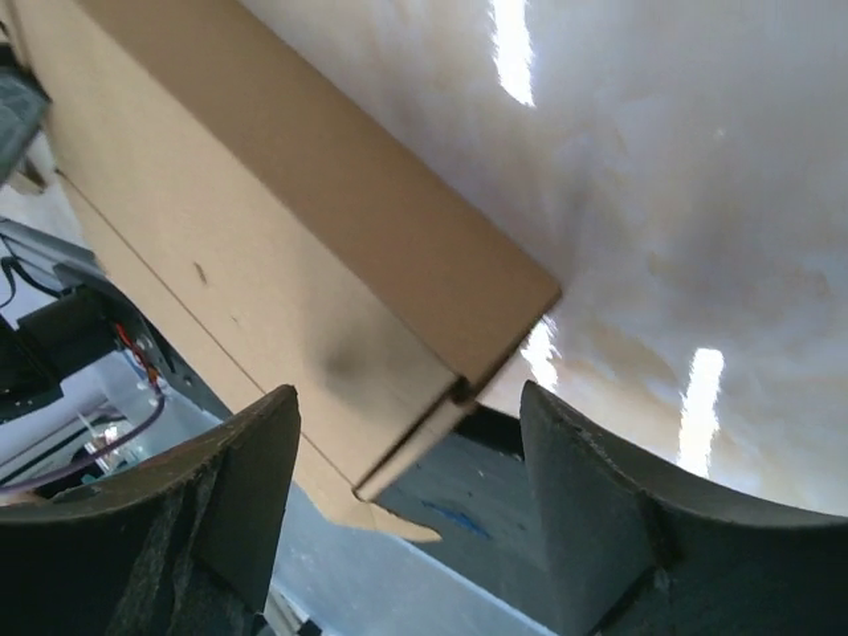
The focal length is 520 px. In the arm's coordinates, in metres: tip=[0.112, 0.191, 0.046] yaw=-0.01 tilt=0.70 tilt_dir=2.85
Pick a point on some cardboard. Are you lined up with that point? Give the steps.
Cardboard: pixel (281, 237)
Where the gripper would land if it went straight down: (411, 392)
Error right in the image: about -0.035 m
Error up in the image: about 0.042 m
Image right, in the arm's axes = (cos(yaw), sin(yaw)) = (cos(-0.01), sin(-0.01)) = (1.000, -0.010)
Image up, in the arm's axes = (-sin(yaw), cos(yaw)) = (0.010, 1.000)
Move = error right * image right + error up * image up = -0.035 * (1.000, -0.010) + 0.042 * (0.010, 1.000) = (-0.035, 0.042) m
Target = tip + move = (0.112, 0.191) + (-0.035, 0.042) = (0.077, 0.233) m
Length of the move = sqrt((-0.035)^2 + 0.042^2) = 0.055 m
Lined up (within 0.02 m)? 0.055 >= 0.02, so no
